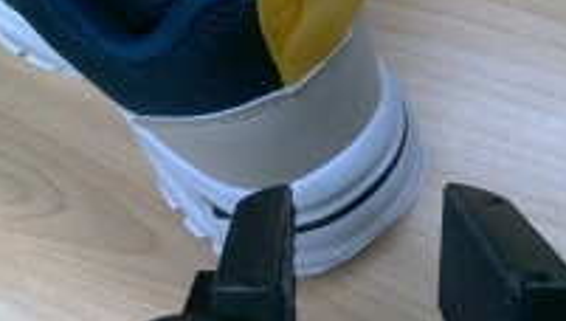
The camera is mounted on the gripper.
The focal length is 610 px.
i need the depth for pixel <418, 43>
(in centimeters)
about 22.0 centimeters
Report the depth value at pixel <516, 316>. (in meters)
about 0.071 meters
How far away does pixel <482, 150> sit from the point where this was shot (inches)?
about 8.0 inches
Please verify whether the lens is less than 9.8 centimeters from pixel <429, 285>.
no
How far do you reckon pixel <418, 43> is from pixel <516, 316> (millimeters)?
about 162 millimeters
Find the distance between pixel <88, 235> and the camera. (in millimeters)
about 207 millimeters
